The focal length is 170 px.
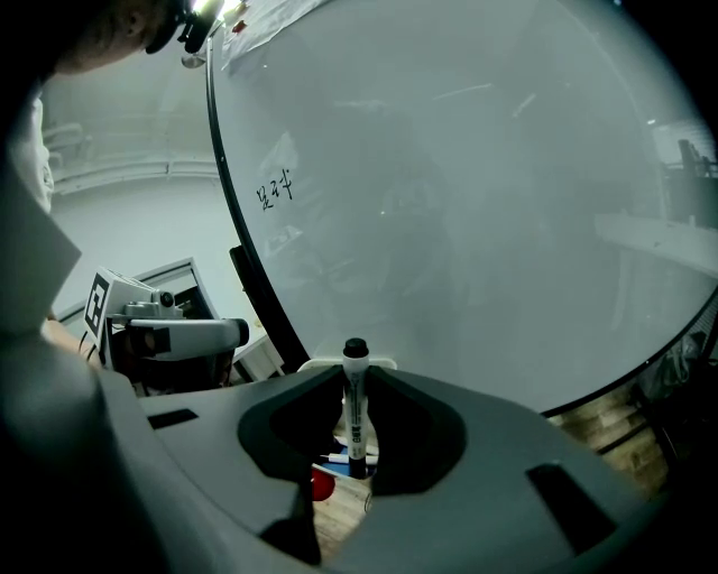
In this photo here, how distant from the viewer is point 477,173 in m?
0.083

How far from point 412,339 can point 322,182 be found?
151mm

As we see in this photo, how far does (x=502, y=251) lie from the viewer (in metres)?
0.093

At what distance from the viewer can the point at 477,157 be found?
0.079m

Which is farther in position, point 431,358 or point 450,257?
point 431,358

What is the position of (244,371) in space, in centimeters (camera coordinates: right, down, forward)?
(-136.2, 104.4, 166.5)

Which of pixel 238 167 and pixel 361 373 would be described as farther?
pixel 238 167

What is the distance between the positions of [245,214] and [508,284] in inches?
10.08

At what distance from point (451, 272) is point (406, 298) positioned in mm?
39

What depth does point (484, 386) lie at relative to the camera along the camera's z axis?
0.417 ft

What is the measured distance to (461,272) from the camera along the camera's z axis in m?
0.108

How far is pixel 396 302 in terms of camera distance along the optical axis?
0.134 meters

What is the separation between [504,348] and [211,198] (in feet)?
9.198

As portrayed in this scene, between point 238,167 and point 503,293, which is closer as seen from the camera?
point 503,293

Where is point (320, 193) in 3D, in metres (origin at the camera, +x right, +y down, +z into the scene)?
(-0.031, -0.074, 0.126)

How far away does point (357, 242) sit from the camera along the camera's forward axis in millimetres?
129

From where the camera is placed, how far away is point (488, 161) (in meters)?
0.077

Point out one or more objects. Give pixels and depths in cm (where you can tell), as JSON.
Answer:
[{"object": "black-capped marker", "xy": [356, 418]}, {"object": "whiteboard", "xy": [471, 203], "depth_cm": 9.1}]
